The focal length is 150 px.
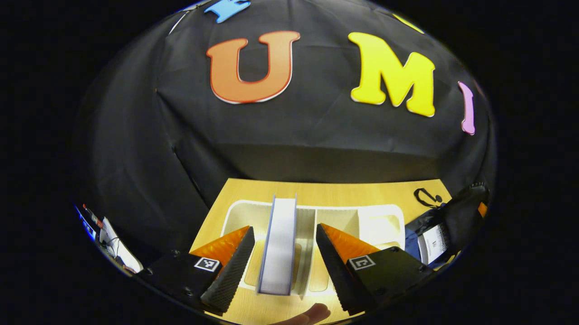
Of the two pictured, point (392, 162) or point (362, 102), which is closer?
point (362, 102)

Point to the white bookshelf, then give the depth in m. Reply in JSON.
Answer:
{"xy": [384, 214], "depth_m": 0.204}

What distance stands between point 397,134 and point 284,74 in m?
0.41

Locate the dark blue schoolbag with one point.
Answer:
(456, 216)

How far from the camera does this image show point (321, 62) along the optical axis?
282 mm

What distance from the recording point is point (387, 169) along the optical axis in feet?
1.53

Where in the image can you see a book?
[280,244]

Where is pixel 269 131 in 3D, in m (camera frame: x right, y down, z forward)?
(-0.053, -0.120, 0.425)

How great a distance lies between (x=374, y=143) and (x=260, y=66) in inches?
17.25

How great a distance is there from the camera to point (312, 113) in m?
0.38

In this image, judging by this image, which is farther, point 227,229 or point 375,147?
point 375,147

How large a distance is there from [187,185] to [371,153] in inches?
30.14

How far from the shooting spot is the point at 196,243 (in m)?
0.31

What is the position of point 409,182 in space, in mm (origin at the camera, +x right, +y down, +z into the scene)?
(562, 87, 490)

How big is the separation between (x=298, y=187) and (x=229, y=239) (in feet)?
1.38

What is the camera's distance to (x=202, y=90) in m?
0.35

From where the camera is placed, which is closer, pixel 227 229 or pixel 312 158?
pixel 227 229

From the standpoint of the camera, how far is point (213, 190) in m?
0.62

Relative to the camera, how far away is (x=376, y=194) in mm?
463

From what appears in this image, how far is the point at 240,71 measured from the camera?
31.5 centimetres
